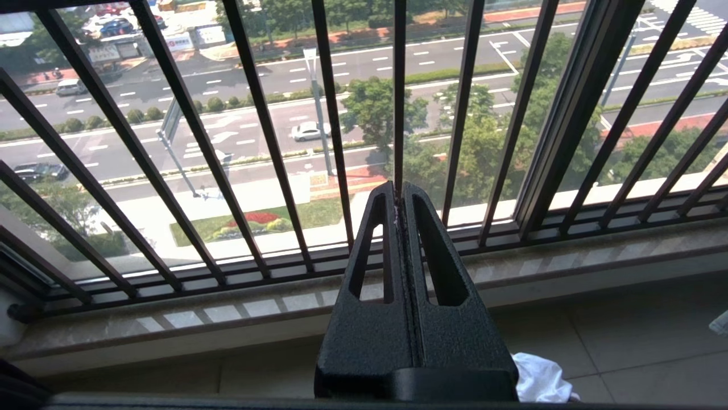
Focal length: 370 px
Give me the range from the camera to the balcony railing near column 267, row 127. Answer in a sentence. The balcony railing near column 267, row 127 appears at a camera distance of 75.9 centimeters.
